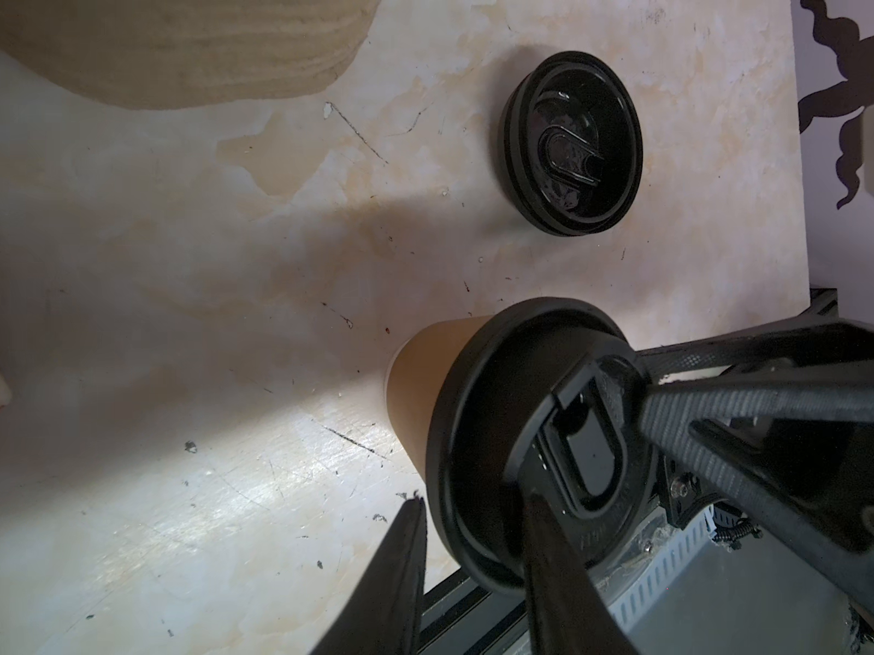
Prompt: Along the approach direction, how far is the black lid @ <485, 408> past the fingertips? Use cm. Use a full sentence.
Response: The approach depth from the fingertips to the black lid @ <485, 408> is about 1.5 centimeters.

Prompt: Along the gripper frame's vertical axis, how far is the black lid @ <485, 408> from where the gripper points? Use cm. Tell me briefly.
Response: It's 2.2 centimeters up.

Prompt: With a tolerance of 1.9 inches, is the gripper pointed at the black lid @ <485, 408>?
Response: yes

